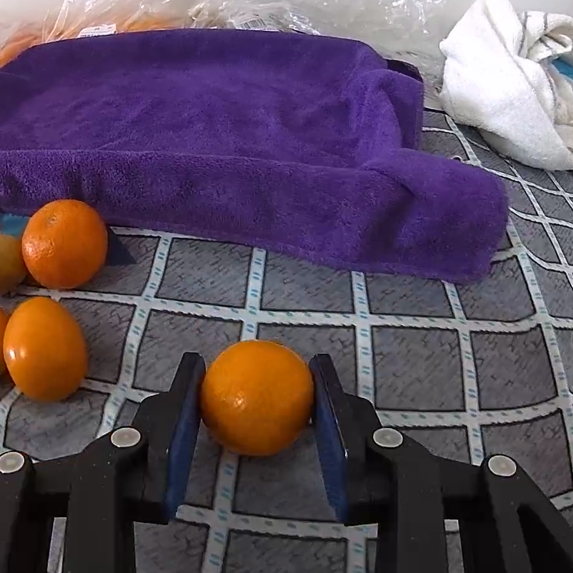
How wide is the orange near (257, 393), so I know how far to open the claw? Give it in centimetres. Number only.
3.0
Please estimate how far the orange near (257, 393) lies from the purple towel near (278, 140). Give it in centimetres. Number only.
16.6
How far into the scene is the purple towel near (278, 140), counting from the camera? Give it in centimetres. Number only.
22.1
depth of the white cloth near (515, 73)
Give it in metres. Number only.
0.195
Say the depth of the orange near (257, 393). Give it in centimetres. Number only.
9.4
